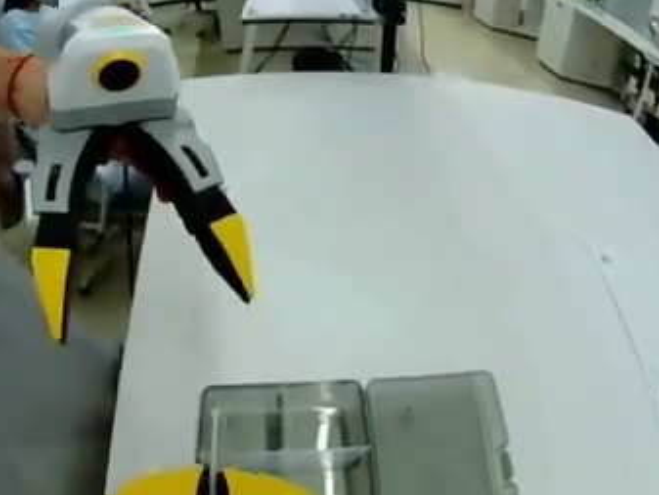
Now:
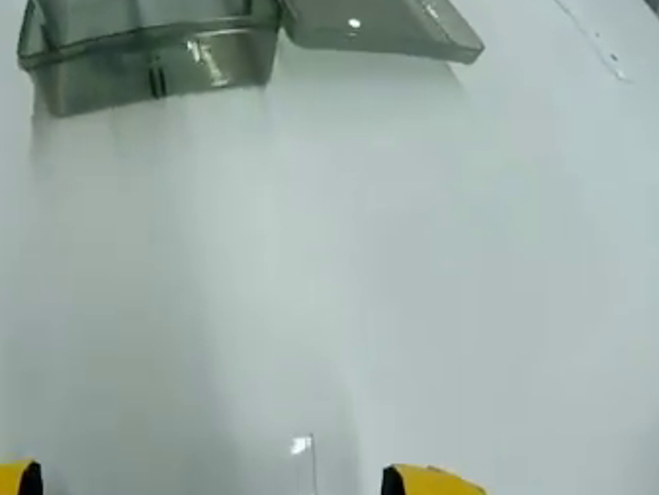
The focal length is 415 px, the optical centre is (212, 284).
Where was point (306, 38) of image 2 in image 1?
out of view
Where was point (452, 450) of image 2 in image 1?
out of view
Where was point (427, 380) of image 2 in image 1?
out of view
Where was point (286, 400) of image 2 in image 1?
out of view
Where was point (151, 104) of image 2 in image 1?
out of view
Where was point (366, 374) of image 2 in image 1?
out of view
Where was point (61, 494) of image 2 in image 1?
out of view
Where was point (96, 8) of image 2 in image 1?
hidden
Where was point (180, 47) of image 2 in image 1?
out of view
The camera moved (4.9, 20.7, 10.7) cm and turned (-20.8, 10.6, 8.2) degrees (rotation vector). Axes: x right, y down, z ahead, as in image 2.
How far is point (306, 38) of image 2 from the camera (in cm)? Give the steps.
In image 1: out of view, so can't triangulate
Depth by eye ~ 15.2 cm
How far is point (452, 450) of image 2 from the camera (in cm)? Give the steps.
In image 1: out of view, so can't triangulate
Depth by eye ~ 13.5 cm
